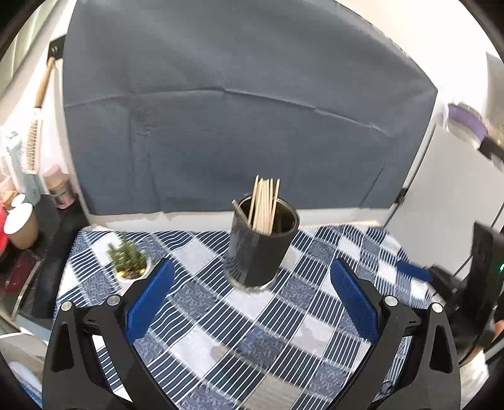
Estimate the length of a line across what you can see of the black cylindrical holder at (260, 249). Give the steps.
Physical size ≈ 9.7 cm
Edges: (230, 235), (286, 251)
Apparent size = √((286 − 230)² + (251 − 235)²) = 58 px
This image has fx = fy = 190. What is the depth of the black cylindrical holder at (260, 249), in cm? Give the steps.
Depth = focal length × physical size ÷ apparent size = 190 × 9.7 ÷ 58 = 31.8 cm
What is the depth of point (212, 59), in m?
0.285
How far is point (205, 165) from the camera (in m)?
0.428
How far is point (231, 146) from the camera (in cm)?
41.4
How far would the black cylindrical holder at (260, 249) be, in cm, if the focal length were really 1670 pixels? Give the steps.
Depth = focal length × physical size ÷ apparent size = 1670 × 9.7 ÷ 58 = 279.3 cm
